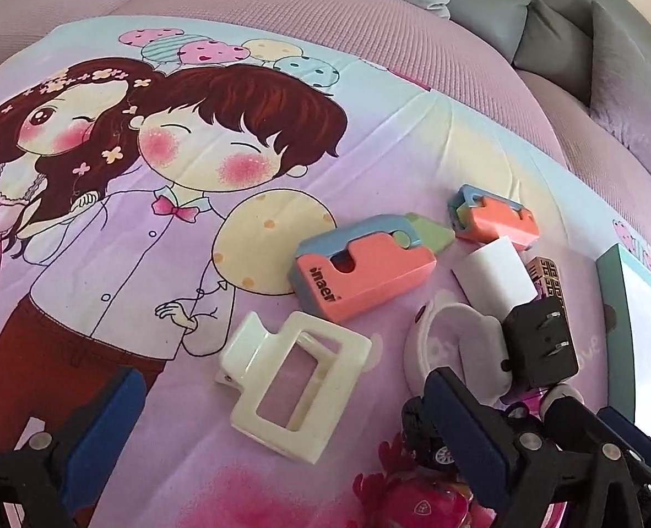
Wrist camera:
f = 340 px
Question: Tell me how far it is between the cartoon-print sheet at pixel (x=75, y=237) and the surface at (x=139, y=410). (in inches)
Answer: 4.0 inches.

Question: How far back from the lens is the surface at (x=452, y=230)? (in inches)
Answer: 7.6 inches.

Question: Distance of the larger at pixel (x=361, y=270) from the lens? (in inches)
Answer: 6.0 inches.

